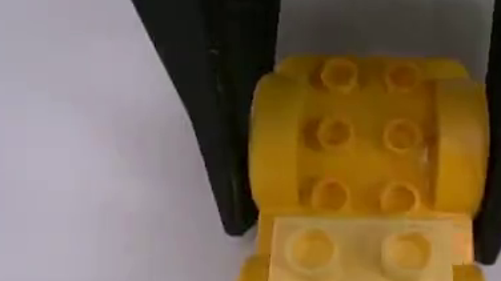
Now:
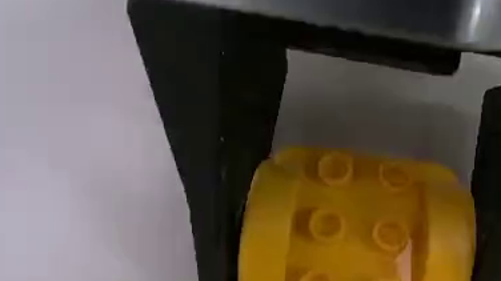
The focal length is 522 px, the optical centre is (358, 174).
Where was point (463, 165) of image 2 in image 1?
[477, 61]
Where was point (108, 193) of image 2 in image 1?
[123, 120]
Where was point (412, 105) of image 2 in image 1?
[424, 2]
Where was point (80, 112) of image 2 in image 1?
[85, 41]
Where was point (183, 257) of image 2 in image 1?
[202, 177]
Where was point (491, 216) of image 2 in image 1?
out of view
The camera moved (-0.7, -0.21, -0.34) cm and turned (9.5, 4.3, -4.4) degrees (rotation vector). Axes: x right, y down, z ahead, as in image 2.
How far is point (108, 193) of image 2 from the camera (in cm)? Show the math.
Match in image 1: (123, 120)
Lens distortion: small
With the camera's turn undone = (123, 120) rotated by (-9.5, -4.3, 4.4) degrees = (78, 186)
Disparity in x = 78 - 108 = -30 px
Pixels from centre = 78 - 358 = -280 px
Depth = (focal length · move right - pixels from centre · move ahead) / disparity = (522 · (-0.7) - (-280) · (-0.34)) / (-30) = (-365.4 - 95.2) / (-30) = -460.6 / (-30) = 15.4 cm
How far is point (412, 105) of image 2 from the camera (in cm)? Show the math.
Match in image 1: (424, 2)
Lens distortion: small
With the camera's turn undone = (424, 2) rotated by (-9.5, -4.3, 4.4) degrees = (392, 98)
Disparity in x = 392 - 412 = -20 px
Pixels from centre = 392 - 358 = 34 px
Depth = (focal length · move right - pixels from centre · move ahead) / disparity = (522 · (-0.7) - 34 · (-0.34)) / (-20) = (-365.4 - (-11.56)) / (-20) = -353.84 / (-20) = 17.7 cm
